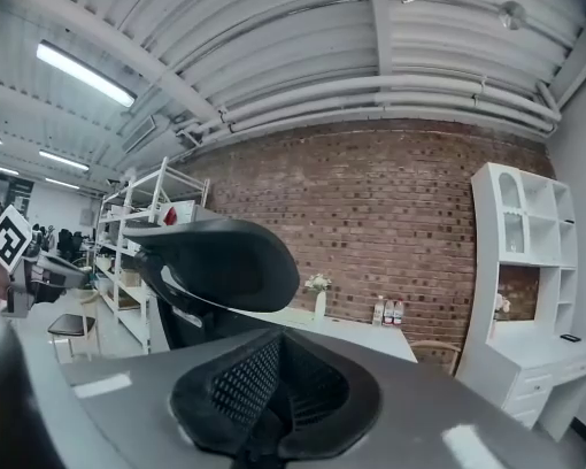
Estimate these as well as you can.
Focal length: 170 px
Locate a desk with one point. If it isn't there, say "NOT_FOUND". (361, 332)
